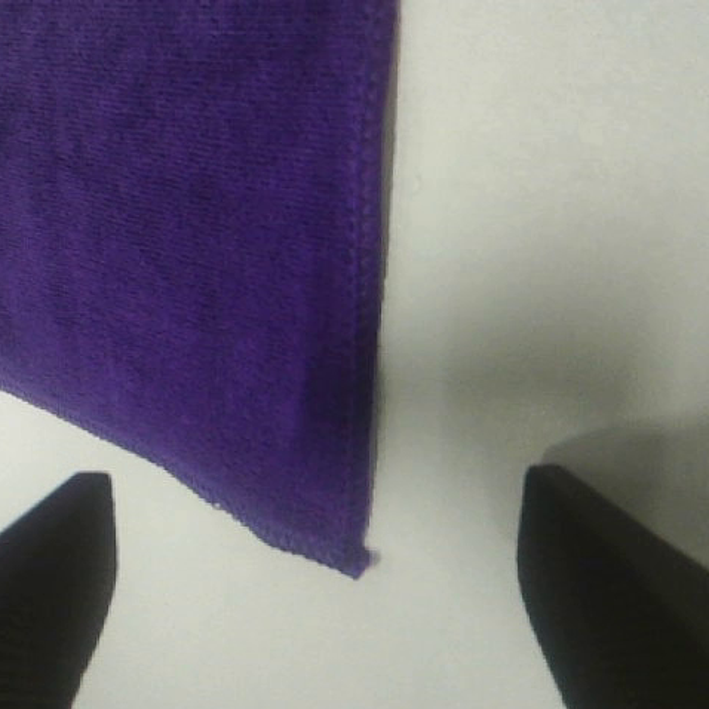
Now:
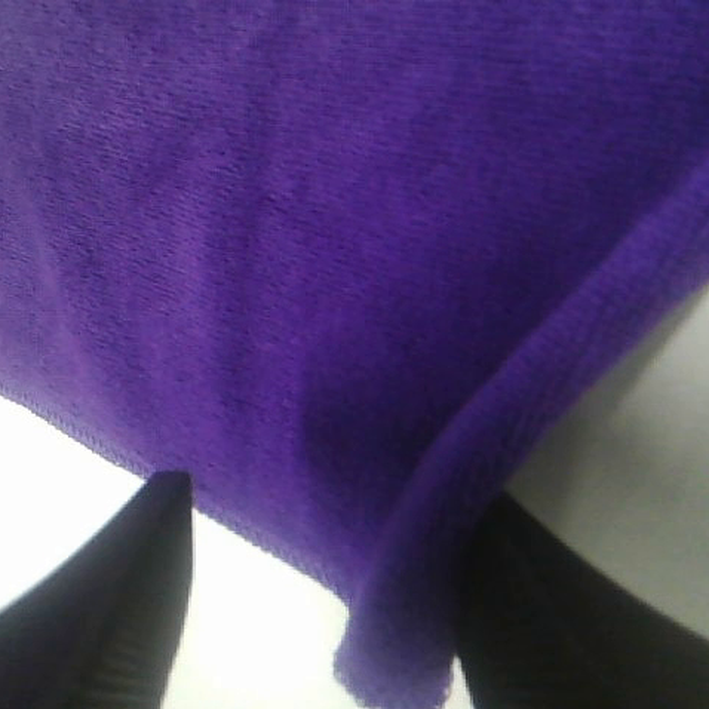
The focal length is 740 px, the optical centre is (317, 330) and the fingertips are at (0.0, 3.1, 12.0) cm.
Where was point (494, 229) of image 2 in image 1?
[186, 162]
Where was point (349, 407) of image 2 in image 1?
[131, 309]
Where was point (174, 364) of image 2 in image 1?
[23, 298]
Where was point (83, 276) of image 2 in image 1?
out of view
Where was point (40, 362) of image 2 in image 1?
out of view
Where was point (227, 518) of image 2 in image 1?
[69, 414]
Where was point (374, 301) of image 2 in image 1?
[132, 227]
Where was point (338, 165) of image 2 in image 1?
[95, 127]
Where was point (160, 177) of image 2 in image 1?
out of view
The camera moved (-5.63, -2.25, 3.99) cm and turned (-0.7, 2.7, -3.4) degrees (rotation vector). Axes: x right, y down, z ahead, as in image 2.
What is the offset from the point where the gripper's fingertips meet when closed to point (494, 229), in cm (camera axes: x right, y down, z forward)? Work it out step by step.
Match in image 1: (186, 162)
Lens distortion: small
Without the rotation = (186, 162) rotated by (0.7, -2.7, 3.4) degrees = (160, 142)
Shift in x = 160 - 494 = -334 px
Pixels from centre = 160 - 317 = -157 px
Depth = (focal length * move right - pixels from centre * move ahead) / shift = (740 * (-5.63) - (-157) * 3.99) / (-334) = (-4166.2 - (-626.43)) / (-334) = -3539.77 / (-334) = 10.6 cm
Right of the camera = (x - centre x) * depth / focal length = (494 - 317) * 10.6 / 740 = 2.5 cm
Down from the camera = (y - centre y) * depth / focal length = (229 - 330) * 10.6 / 740 = -1.4 cm
From the fingertips = (right, down, depth) - fingertips = (2.5, -1.4, 10.6) - (0.0, 3.1, 12.0) = (2.5, -4.5, -1.4) cm
If I closed now, would that point be between the fingertips? no
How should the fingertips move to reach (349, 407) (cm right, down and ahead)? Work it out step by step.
Match in image 1: (131, 309)
Lens distortion: small
Without the rotation = (131, 309) rotated by (0.7, -2.7, 3.4) degrees = (95, 287)
Shift in x = 95 - 349 = -254 px
Pixels from centre = 95 - 317 = -222 px
Depth = (focal length * move right - pixels from centre * move ahead) / shift = (740 * (-5.63) - (-222) * 3.99) / (-254) = (-4166.2 - (-885.78)) / (-254) = -3280.42 / (-254) = 12.9 cm
Right of the camera = (x - centre x) * depth / focal length = (349 - 317) * 12.9 / 740 = 0.6 cm
Down from the camera = (y - centre y) * depth / focal length = (407 - 330) * 12.9 / 740 = 1.3 cm
From the fingertips = (right, down, depth) - fingertips = (0.6, 1.3, 12.9) - (0.0, 3.1, 12.0) = (0.6, -1.8, 0.9) cm
If I closed now, would that point be between the fingertips? maybe
